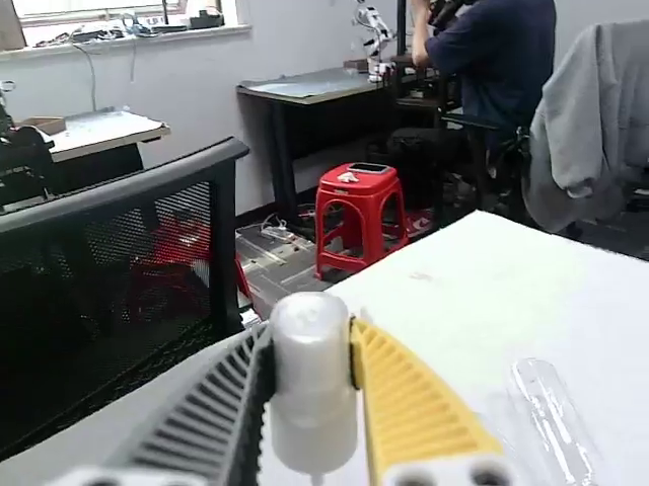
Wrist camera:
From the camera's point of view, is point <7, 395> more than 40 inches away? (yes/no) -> no
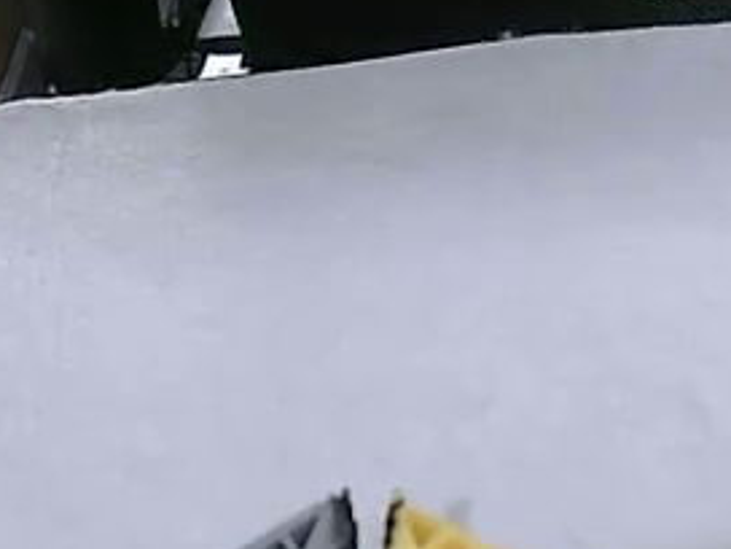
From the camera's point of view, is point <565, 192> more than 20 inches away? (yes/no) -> no
